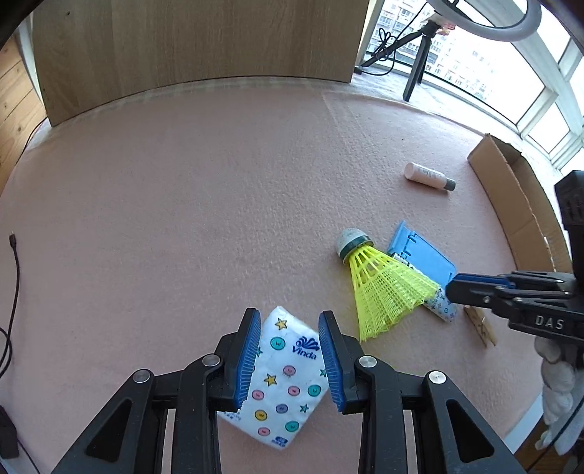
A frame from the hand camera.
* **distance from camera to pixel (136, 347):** 12.6 cm
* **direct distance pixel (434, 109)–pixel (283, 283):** 47.8 cm
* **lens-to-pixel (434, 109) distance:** 37.5 cm
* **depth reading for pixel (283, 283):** 16.5 cm
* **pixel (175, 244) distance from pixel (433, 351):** 22.7 cm
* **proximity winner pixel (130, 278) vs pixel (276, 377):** pixel (276, 377)
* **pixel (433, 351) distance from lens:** 15.5 cm
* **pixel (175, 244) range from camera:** 16.6 cm
